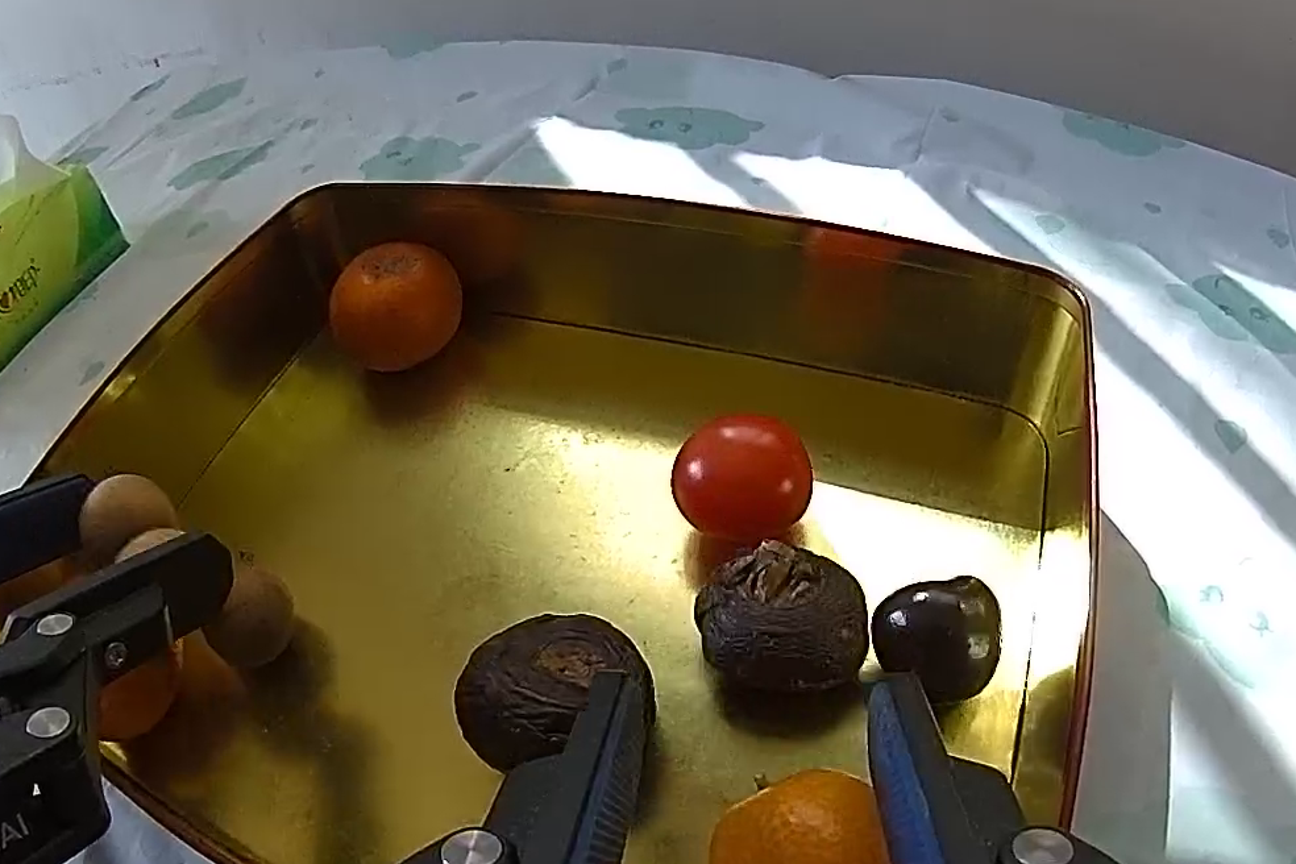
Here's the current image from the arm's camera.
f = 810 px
Q1. Cropping slivers off the image's upper edge, which object is lost sooner, the orange at (797, 863) or the dried fruit at (783, 614)?
A1. the dried fruit

Q2. With pixel rows counted downward from the top edge, which has the smaller row number, the orange at (797, 863) or the dried fruit at (783, 614)?
A2. the dried fruit

Q3. Is the shallow gold-lined metal tin at (431, 506) neither left of the centre nor in the exact middle of the photo?
A3. no

